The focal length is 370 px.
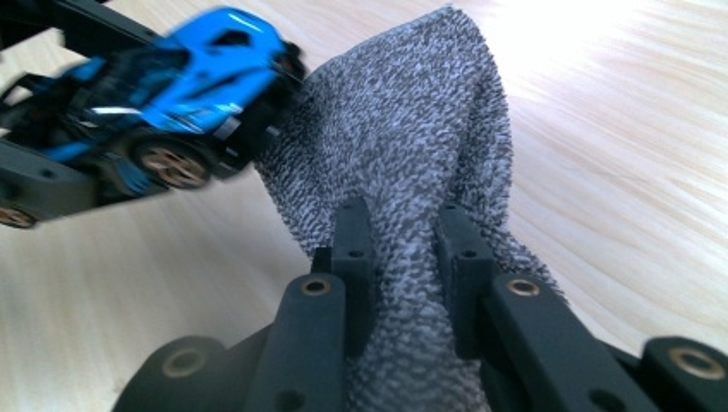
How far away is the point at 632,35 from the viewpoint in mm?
256

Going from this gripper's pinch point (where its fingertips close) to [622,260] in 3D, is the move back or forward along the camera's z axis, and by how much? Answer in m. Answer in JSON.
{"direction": "forward", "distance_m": 0.062}

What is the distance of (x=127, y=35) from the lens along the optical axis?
0.485 ft

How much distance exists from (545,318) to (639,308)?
0.456 feet

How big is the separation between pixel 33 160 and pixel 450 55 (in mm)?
127

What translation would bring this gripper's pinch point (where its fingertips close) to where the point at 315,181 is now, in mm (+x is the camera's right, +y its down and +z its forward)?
(-24, -14, 4)

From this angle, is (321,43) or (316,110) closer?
(316,110)

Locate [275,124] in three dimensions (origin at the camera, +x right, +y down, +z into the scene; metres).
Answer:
(-0.026, -0.024, 0.110)

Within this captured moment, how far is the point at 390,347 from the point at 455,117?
0.06 metres

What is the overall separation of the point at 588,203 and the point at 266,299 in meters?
0.17

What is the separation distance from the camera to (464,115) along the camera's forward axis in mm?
101

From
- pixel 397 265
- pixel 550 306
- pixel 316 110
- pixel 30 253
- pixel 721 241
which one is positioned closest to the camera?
pixel 550 306

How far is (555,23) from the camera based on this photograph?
27.5cm

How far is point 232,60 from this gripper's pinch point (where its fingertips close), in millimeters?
71

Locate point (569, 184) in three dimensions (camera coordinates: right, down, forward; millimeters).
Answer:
(111, -11, 200)

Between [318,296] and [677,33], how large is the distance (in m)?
0.32

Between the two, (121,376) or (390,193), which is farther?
(121,376)

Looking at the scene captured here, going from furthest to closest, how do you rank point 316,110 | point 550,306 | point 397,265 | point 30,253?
1. point 30,253
2. point 316,110
3. point 397,265
4. point 550,306

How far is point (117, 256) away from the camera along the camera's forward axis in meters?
0.22

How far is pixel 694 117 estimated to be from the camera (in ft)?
0.69

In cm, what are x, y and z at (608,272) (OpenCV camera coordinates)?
(11.4, 3.1, 17.2)

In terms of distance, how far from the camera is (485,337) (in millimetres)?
71

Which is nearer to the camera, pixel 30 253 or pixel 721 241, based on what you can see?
pixel 721 241

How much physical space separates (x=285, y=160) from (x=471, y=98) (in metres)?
0.06

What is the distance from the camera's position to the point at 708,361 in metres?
0.05

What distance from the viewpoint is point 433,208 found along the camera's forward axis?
0.300 ft

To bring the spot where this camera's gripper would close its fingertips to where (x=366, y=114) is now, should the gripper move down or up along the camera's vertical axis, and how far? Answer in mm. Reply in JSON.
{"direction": "up", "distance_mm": 34}
